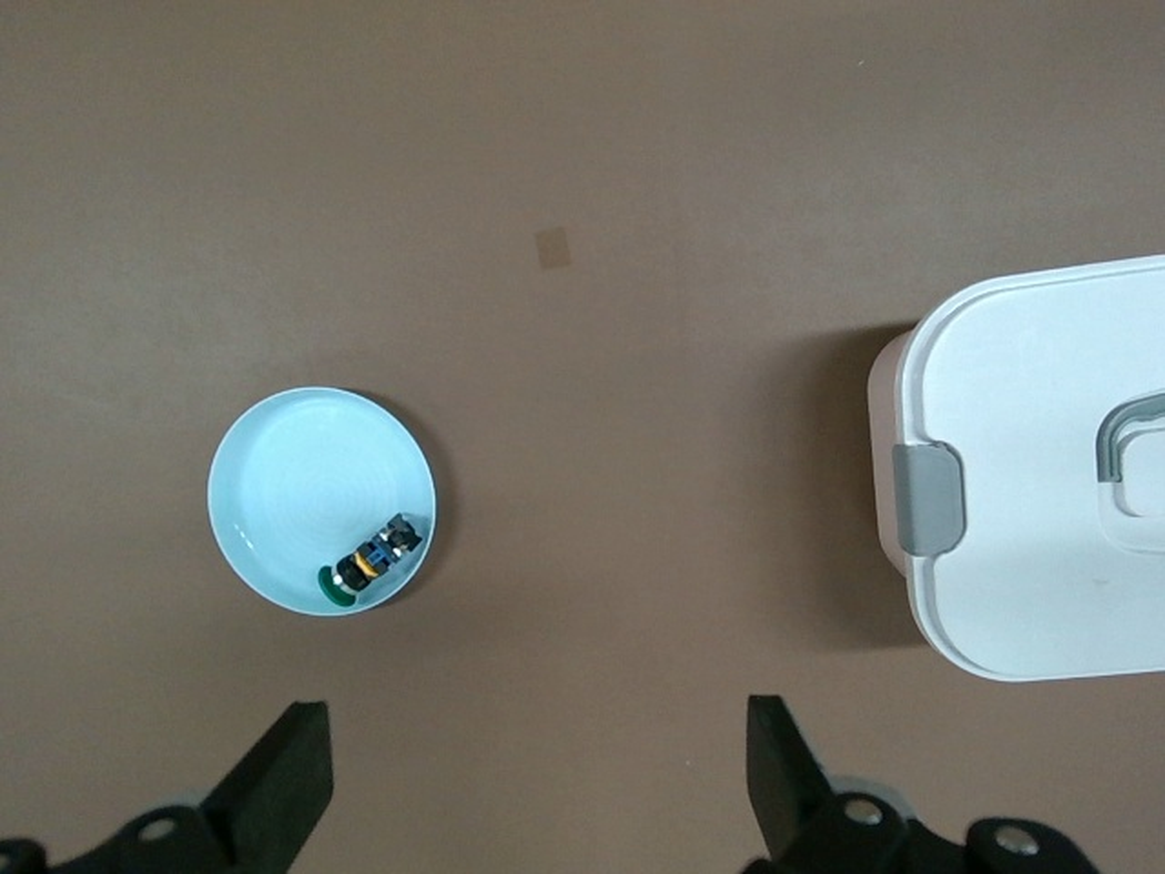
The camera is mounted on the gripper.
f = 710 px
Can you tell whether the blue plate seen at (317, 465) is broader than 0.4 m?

Nope.

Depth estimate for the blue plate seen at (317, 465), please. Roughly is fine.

The blue plate seen at (317, 465) sits about 0.57 m away.

